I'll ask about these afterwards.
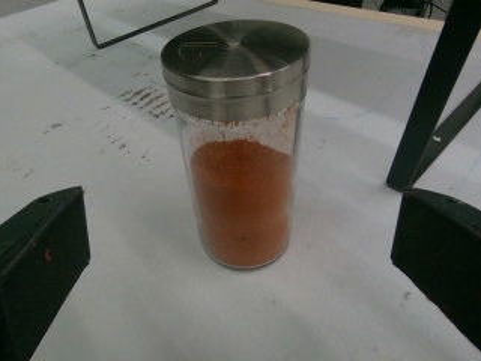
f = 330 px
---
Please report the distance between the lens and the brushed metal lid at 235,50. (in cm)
Around 10.2 cm.
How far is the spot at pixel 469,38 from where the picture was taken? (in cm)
Around 13.0 cm.
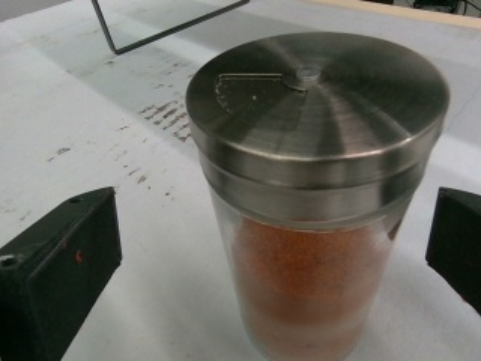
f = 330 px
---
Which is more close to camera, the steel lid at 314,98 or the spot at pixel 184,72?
The steel lid at 314,98.
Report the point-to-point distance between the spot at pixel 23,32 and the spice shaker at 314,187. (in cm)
Around 54.1 cm.
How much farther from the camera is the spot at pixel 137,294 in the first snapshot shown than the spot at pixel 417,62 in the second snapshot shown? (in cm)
8.9 cm.
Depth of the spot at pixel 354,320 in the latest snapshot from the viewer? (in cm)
Around 9.3 cm.
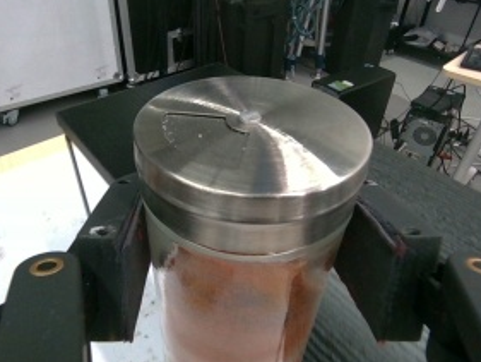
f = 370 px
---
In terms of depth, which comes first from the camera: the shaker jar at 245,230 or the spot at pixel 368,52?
The shaker jar at 245,230.
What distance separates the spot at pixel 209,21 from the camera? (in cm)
Around 147.6 cm.
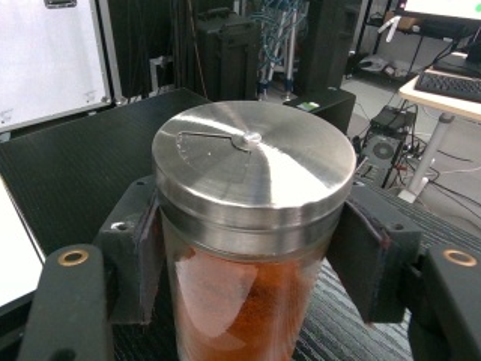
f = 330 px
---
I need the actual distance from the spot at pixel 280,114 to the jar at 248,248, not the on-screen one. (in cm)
Around 4.0 cm.
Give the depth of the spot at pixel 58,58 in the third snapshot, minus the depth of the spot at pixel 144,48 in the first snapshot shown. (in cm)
152.0 cm.
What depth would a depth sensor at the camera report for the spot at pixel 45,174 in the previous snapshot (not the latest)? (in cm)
Around 59.8 cm.
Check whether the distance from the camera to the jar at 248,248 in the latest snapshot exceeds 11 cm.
No.
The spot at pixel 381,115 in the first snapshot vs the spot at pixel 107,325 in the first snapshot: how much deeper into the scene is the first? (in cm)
Around 10.6 cm.
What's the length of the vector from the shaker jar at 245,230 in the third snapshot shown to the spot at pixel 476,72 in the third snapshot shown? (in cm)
Around 123.2 cm.
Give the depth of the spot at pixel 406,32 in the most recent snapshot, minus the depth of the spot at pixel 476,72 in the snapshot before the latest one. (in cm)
142.0 cm.
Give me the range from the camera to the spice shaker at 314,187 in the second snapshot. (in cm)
Around 5.0 cm.
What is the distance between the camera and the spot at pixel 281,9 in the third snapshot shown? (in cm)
Around 199.8 cm.
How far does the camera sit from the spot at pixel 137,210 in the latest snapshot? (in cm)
Around 7.7 cm.
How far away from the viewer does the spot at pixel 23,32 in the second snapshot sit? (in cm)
Around 44.5 cm.
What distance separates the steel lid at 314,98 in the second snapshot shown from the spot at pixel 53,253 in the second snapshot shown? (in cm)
Around 5.7 cm.
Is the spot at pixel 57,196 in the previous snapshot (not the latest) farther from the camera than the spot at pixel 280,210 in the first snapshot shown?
Yes.
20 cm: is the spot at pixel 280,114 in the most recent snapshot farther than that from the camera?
No.
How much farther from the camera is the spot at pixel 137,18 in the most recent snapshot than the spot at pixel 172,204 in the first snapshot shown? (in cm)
169.9 cm.
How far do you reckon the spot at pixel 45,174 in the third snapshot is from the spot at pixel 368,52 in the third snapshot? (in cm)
Around 209.8 cm.
